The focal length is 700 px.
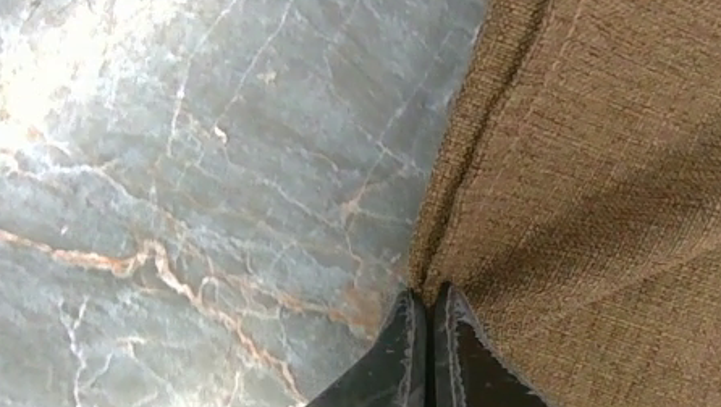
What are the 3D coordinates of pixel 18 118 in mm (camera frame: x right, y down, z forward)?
(-66, -16, 146)

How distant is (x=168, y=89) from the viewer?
14.5 centimetres

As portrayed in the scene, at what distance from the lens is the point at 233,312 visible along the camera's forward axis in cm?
15.5

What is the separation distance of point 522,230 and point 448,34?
0.04 m

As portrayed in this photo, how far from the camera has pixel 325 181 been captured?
5.89 inches

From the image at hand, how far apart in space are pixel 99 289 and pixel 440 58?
86 millimetres

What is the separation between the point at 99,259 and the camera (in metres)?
0.15

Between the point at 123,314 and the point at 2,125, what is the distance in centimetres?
4.4

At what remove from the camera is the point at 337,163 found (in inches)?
5.86

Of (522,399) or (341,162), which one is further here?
(341,162)

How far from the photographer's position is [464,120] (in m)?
0.14

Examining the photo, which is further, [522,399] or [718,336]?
[718,336]

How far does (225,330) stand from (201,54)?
58 mm

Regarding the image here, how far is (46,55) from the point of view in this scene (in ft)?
0.47

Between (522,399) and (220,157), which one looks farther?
(220,157)

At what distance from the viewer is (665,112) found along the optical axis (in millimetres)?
142

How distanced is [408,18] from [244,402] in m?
0.09

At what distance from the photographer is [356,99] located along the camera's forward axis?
146 millimetres

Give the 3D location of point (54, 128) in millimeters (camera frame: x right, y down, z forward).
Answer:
(-60, -15, 146)

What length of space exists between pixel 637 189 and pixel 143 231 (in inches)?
4.12

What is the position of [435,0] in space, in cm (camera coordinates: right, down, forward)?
(1.6, -4.1, 14.3)
